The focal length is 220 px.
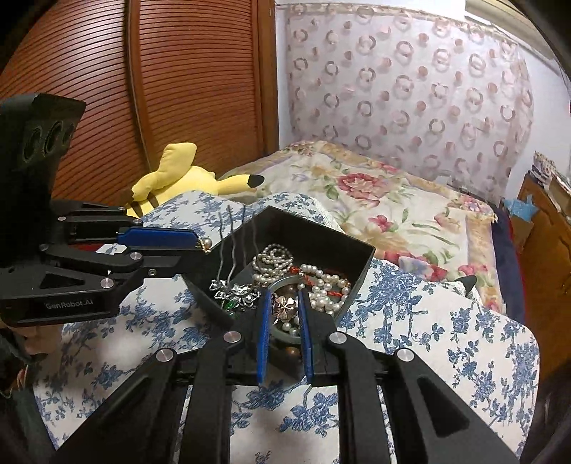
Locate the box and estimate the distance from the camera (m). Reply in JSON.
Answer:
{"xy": [321, 228], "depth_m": 0.219}

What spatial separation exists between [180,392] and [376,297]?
210mm

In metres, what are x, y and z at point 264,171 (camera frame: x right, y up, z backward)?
(-0.095, 0.334, -1.015)

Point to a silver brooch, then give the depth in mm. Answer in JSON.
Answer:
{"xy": [234, 293], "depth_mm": 208}

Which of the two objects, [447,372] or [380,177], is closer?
[447,372]

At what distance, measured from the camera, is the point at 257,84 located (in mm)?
1011

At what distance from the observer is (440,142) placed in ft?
4.445

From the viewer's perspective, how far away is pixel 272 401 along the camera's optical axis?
0.475ft

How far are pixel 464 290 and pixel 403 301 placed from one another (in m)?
0.400

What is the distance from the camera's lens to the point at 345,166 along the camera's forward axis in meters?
1.169

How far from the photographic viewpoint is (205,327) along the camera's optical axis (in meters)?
0.199

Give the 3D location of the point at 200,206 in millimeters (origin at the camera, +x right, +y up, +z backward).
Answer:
(-148, 61, -368)

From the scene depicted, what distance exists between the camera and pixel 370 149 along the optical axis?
70.19 inches

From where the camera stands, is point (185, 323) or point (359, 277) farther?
point (185, 323)

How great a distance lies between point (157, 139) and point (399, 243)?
0.990m

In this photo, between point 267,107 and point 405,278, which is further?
point 267,107

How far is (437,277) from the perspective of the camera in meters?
0.525

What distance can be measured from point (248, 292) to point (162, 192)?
21.44 inches

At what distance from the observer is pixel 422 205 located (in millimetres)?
875
